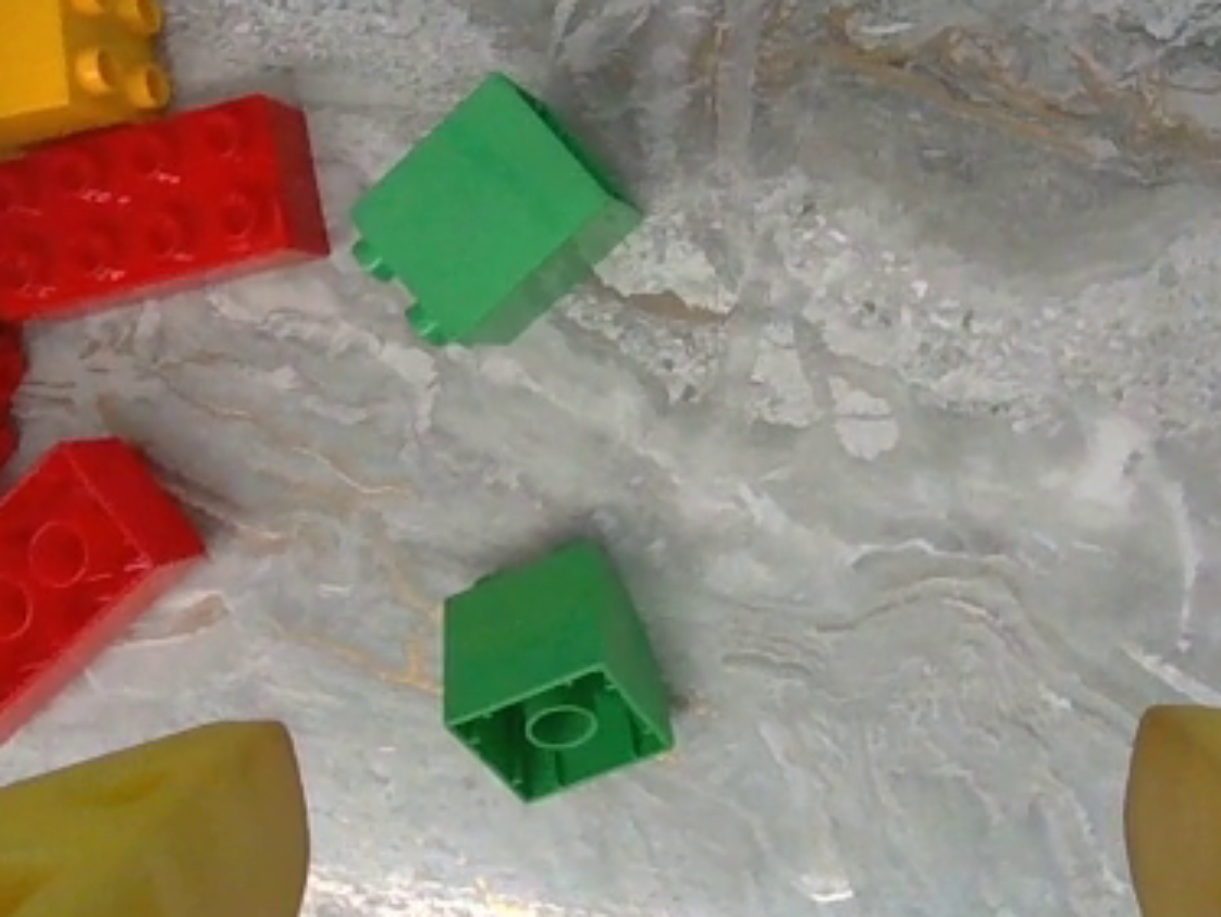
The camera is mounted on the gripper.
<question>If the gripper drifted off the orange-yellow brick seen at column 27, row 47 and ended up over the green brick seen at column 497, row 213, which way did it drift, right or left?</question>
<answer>Right.</answer>
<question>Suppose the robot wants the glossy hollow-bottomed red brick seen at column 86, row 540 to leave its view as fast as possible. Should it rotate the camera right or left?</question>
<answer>Right.</answer>
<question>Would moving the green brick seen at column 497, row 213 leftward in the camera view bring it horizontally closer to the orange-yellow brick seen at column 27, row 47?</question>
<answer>Yes.</answer>
